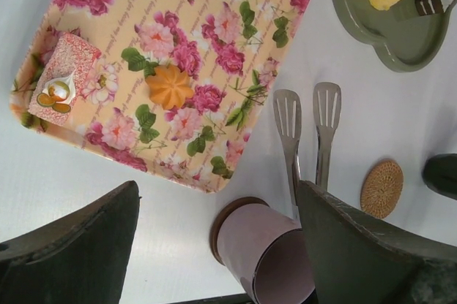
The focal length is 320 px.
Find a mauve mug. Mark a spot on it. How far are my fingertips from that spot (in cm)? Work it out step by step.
Where the fingertips would meet: pixel (218, 187), depth ≈ 14.9 cm
Mauve mug: pixel (257, 236), depth ≈ 30.0 cm
Ahead = object depth - fingertip depth = 30.0 - 14.9 = 15.1 cm
Right of the fingertips ≈ 3.6 cm
Down from the fingertips ≈ 6.5 cm
Total distance = √(ahead² + right² + down²) = √(15.1² + 3.6² + 6.5²) = 16.8 cm
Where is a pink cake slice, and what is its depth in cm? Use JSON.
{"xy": [76, 53], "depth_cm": 22.8}
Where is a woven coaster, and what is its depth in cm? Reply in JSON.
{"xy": [382, 186], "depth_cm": 49.4}
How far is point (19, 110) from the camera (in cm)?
23.5
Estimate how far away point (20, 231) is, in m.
0.27
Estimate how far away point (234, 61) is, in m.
0.33
